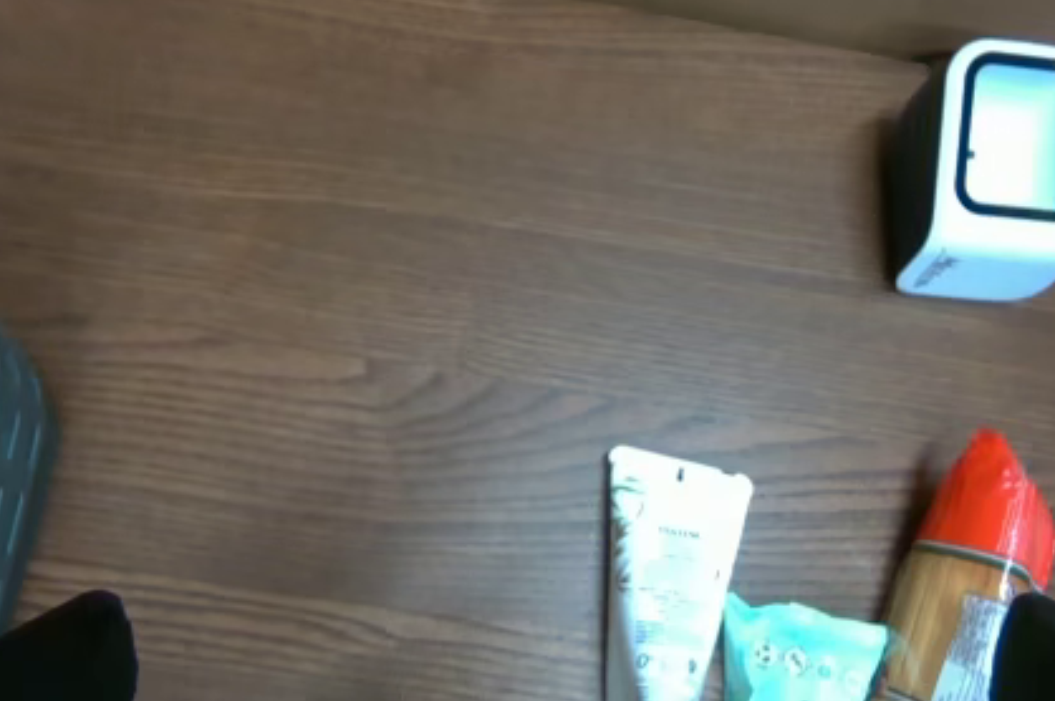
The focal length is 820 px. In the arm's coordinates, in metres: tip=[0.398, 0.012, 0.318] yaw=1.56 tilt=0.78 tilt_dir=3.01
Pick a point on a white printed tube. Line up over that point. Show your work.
White printed tube: at (680, 503)
Where the gripper would land: (463, 623)
Error right in the image ~ 0.105 m
Error up in the image ~ 0.059 m
Image right, in the arm's axes = (cos(yaw), sin(yaw)) = (cos(1.56), sin(1.56)) = (0.011, 1.000)
Image up, in the arm's axes = (-sin(yaw), cos(yaw)) = (-1.000, 0.011)
Move = error right * image right + error up * image up = 0.105 * (0.011, 1.000) + 0.059 * (-1.000, 0.011) = (-0.058, 0.106) m
New position = tip + move = (0.398, 0.012) + (-0.058, 0.106) = (0.340, 0.118) m
Length of the move = sqrt((-0.058)**2 + 0.106**2) = 0.121 m
Lined up before moving (within 0.02 m)? 0.121 >= 0.02, so no
